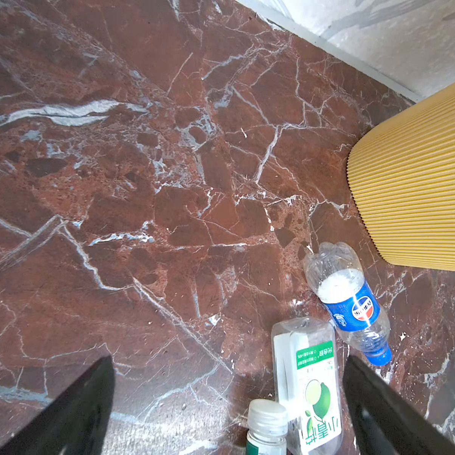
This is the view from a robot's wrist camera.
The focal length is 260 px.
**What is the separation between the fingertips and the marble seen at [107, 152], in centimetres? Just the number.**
21.5

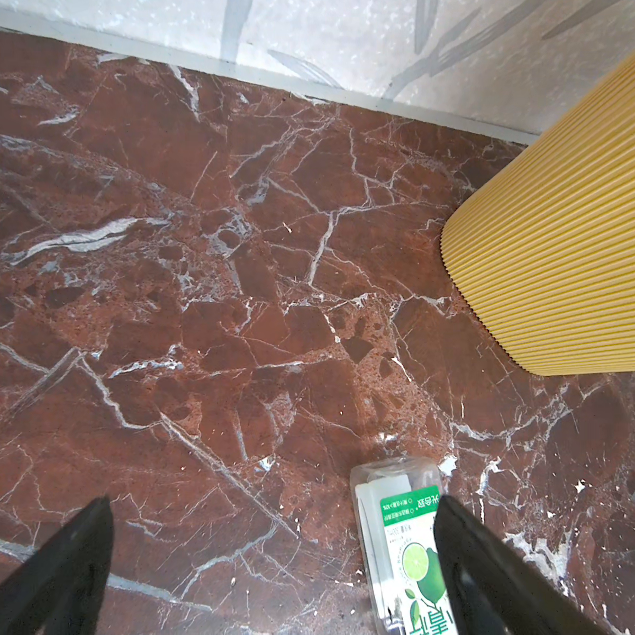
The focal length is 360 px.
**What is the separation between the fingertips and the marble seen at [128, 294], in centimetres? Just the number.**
24.2

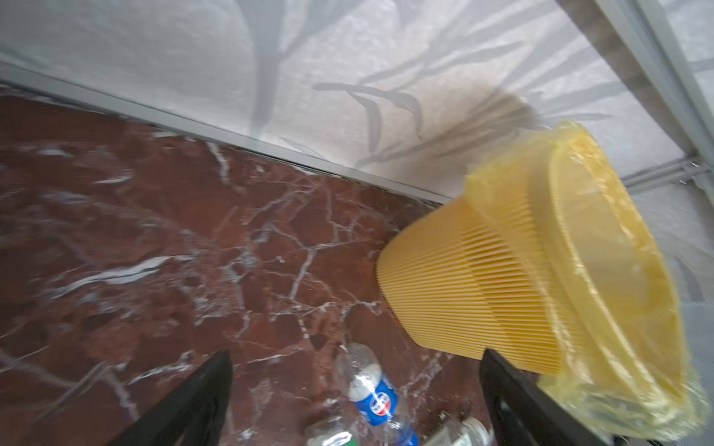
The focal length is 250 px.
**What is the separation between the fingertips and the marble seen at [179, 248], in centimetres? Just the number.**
32.1

